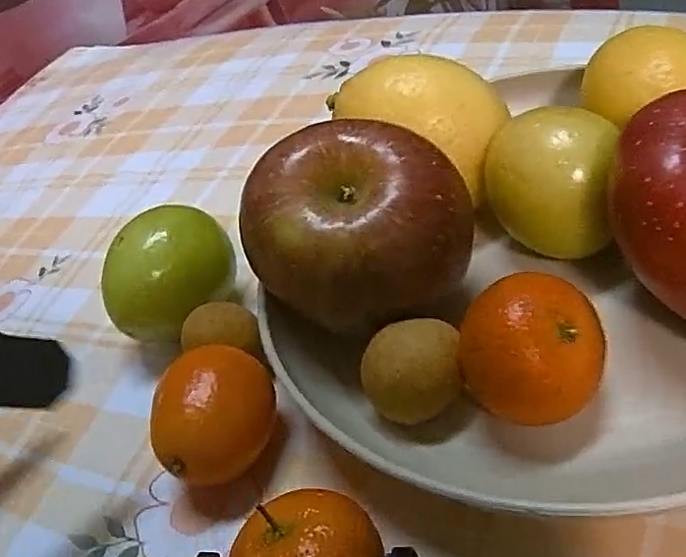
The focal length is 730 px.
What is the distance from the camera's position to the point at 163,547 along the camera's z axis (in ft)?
0.629

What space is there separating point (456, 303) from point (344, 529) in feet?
0.346

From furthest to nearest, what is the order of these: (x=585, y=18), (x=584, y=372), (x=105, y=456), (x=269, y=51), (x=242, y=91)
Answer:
(x=269, y=51), (x=242, y=91), (x=585, y=18), (x=105, y=456), (x=584, y=372)

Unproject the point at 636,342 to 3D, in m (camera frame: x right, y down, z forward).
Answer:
(0.083, 0.016, 0.195)

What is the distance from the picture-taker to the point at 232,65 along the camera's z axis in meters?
0.446

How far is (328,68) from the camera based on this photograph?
0.401 meters

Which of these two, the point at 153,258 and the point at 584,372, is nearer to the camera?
the point at 584,372

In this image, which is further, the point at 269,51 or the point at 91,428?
the point at 269,51

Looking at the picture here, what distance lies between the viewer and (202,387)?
0.191 m

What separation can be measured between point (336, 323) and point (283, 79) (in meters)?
0.245

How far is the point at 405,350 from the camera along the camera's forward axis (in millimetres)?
185

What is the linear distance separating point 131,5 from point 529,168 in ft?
1.851

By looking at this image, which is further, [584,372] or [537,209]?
[537,209]

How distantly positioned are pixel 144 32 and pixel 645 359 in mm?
614

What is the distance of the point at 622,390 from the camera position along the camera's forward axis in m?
0.185

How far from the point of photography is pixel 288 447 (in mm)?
207

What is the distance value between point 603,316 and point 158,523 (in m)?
0.143

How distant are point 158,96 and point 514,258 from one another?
0.292 m

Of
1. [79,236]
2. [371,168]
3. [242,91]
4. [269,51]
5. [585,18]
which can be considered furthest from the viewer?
[269,51]

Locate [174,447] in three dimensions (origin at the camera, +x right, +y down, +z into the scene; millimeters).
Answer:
(-44, 44, 186)

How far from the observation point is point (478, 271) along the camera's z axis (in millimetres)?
233

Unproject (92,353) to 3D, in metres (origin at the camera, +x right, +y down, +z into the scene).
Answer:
(-0.095, 0.027, 0.268)

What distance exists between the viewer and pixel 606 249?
22.4cm
